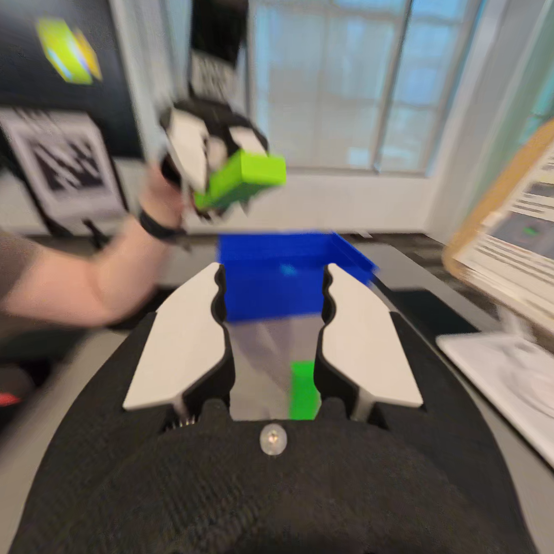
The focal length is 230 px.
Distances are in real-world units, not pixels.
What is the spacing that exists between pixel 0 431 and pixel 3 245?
0.922 feet

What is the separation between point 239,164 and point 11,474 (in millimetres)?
369

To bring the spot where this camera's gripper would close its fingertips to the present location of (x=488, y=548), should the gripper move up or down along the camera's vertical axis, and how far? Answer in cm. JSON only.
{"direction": "down", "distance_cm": 5.0}

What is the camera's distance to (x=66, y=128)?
0.661m

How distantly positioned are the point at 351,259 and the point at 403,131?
10.123 feet

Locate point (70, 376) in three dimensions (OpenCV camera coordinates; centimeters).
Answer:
(-29.1, 14.1, 32.8)

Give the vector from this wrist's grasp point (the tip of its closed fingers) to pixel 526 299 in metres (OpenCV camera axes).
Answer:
(0.285, 0.032, 0.119)

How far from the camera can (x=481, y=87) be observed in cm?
248.4

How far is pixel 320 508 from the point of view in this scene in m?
0.041

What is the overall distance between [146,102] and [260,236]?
97.43 inches

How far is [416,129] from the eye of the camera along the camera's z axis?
9.006 feet

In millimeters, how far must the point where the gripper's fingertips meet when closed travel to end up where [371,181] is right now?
3198

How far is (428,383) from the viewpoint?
66 mm

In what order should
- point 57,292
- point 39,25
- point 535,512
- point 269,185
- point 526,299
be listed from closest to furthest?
point 269,185, point 535,512, point 526,299, point 57,292, point 39,25

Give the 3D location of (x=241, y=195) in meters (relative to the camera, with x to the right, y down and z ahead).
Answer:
(-0.024, -0.056, 0.158)

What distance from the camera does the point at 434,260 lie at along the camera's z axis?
252.5 centimetres

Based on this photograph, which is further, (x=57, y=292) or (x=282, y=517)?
(x=57, y=292)

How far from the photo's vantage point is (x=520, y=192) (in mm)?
305

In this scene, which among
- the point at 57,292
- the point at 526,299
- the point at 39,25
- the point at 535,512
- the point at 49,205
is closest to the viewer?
the point at 535,512

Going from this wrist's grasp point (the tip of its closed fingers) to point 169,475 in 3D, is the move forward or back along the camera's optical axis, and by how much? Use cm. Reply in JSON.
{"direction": "back", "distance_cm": 10.0}

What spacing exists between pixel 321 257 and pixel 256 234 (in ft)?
0.595

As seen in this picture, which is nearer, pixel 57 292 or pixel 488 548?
pixel 488 548

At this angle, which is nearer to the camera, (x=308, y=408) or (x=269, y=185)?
(x=269, y=185)

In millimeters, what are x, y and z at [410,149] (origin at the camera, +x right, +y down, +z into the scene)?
(1622, -1555, 2832)

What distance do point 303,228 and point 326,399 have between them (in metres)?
3.073

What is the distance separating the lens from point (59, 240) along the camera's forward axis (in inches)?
97.18

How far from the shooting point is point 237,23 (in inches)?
7.61
